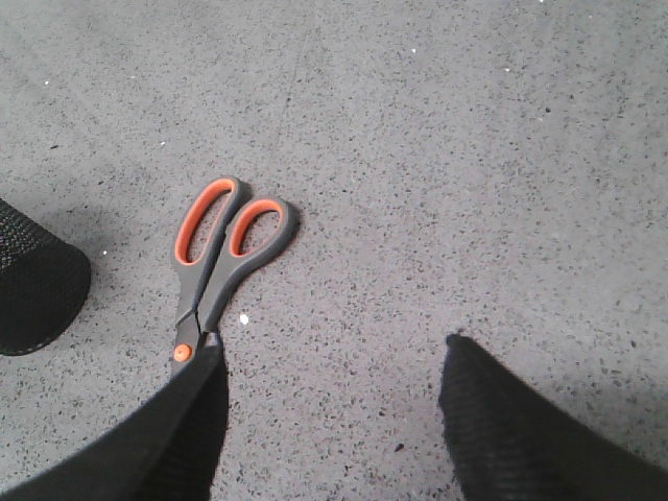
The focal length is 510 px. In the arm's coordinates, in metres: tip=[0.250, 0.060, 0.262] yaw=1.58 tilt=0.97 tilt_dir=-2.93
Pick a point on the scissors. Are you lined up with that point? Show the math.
Scissors: pixel (210, 279)
Going straight down, the gripper lands at: (436, 475)
Error right in the picture ~ -0.117 m
Error up in the picture ~ 0.114 m
Picture right, in the arm's axes = (cos(yaw), sin(yaw)) = (cos(1.58), sin(1.58)) = (-0.009, 1.000)
Picture up, in the arm's axes = (-sin(yaw), cos(yaw)) = (-1.000, -0.009)
Move = error right * picture right + error up * picture up = -0.117 * (-0.009, 1.000) + 0.114 * (-1.000, -0.009) = (-0.113, -0.118) m
New position = tip + move = (0.250, 0.060) + (-0.113, -0.118) = (0.137, -0.058) m
Distance to move = sqrt((-0.113)**2 + (-0.118)**2) = 0.163 m
Lined up (within 0.02 m)? 0.163 >= 0.02, so no
